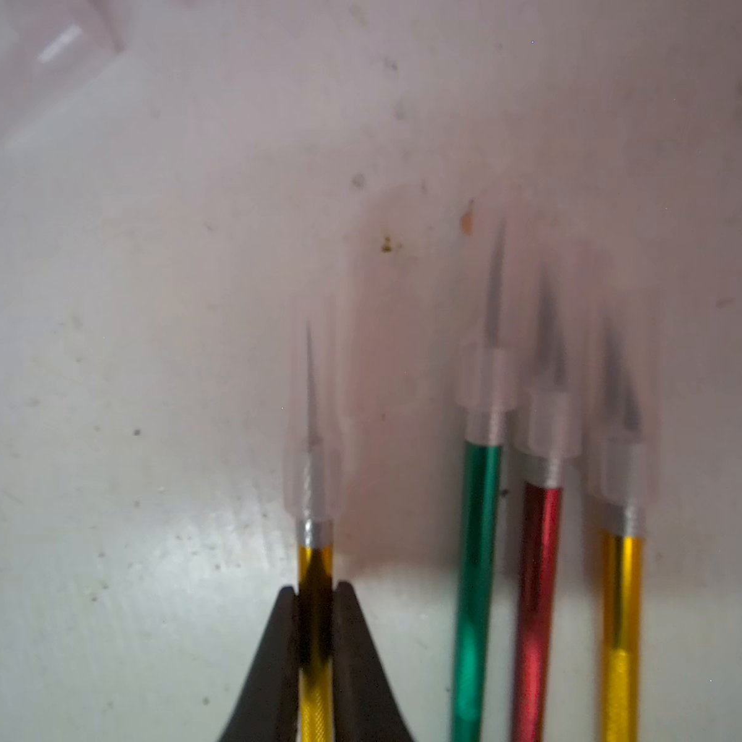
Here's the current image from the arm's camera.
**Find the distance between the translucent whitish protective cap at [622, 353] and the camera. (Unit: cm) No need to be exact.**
about 9 centimeters

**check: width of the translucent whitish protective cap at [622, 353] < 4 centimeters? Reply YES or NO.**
YES

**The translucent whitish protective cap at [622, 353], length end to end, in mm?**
about 45 millimeters

